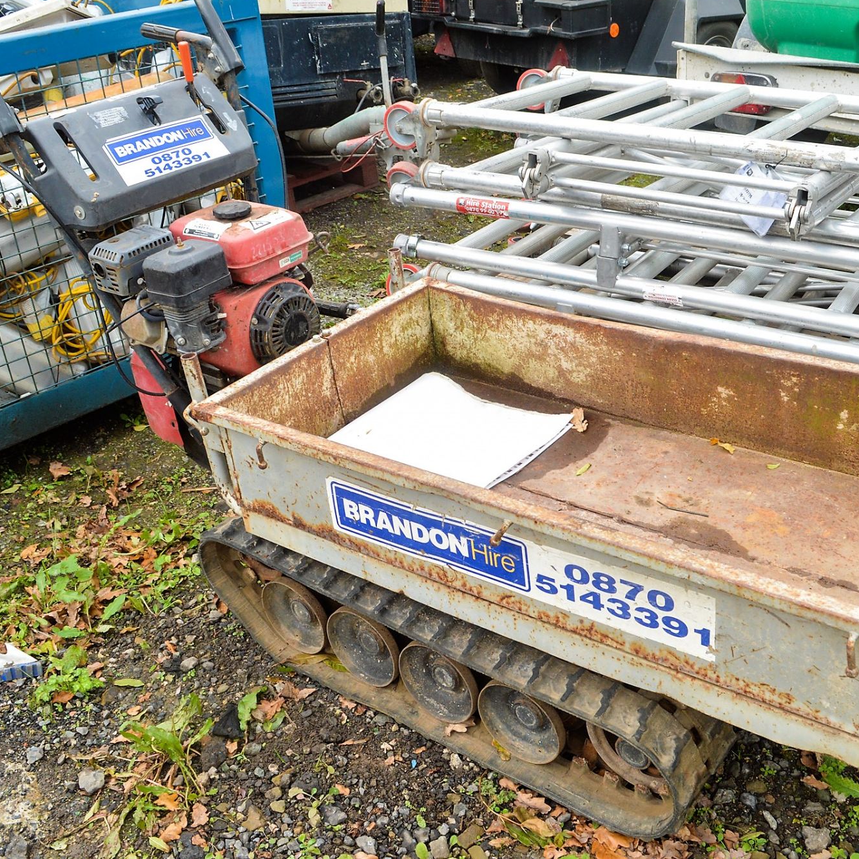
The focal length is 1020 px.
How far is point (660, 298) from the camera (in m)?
3.561
